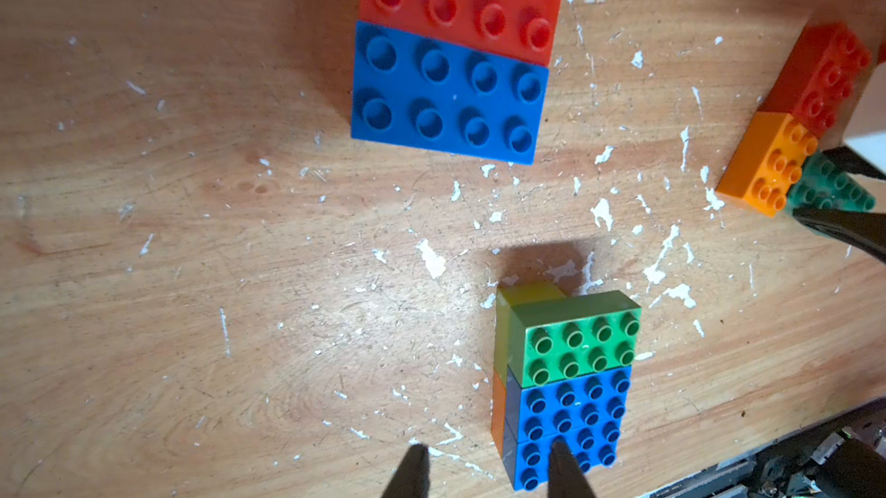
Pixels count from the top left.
breadth of the orange brick at (x=776, y=145) (cm): 4.3
the orange brick at (x=776, y=145) to the dark green lego brick at (x=572, y=337) dist (cm): 15.7
the dark green lego brick at (x=572, y=337) observed depth (cm): 17.6
